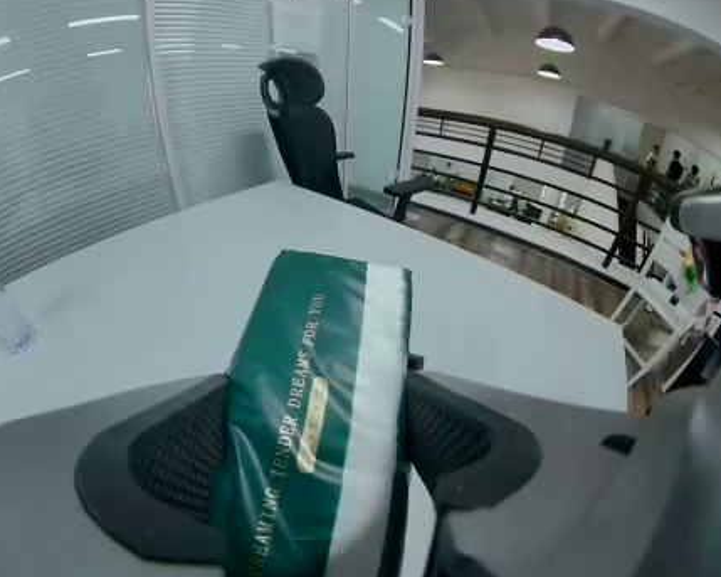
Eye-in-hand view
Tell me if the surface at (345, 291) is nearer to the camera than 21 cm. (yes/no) Yes
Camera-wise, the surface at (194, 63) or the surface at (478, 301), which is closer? The surface at (478, 301)
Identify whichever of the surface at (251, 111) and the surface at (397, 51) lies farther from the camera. The surface at (397, 51)
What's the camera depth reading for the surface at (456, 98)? 455.2 cm
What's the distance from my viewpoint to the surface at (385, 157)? 206.2 cm
